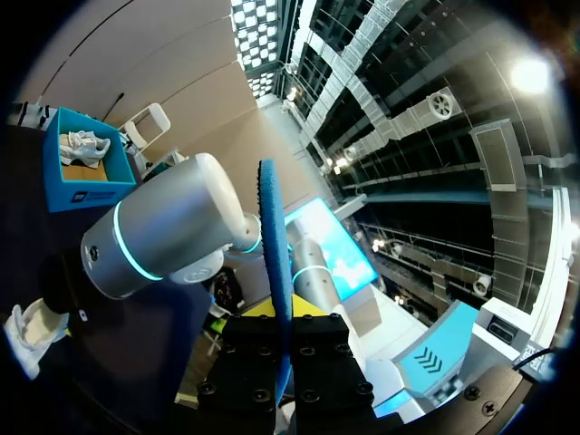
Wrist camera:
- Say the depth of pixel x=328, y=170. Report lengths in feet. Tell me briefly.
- Pixel x=328, y=170 is at a depth of 23.6 ft.
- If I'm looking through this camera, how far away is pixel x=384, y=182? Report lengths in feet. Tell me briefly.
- The picture puts pixel x=384, y=182 at a depth of 17.4 ft.
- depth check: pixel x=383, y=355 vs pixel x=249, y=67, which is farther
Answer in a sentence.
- Of pixel x=383, y=355 and pixel x=249, y=67, the camera is farther from pixel x=249, y=67.
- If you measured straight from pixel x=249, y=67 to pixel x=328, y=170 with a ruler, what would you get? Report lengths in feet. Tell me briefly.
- Pixel x=249, y=67 and pixel x=328, y=170 are 16.0 ft apart.
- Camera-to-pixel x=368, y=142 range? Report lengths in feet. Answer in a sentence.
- Relative to the camera, pixel x=368, y=142 sits at a depth of 14.1 ft.
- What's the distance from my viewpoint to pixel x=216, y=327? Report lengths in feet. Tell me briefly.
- Looking through the camera, pixel x=216, y=327 is about 6.0 ft away.
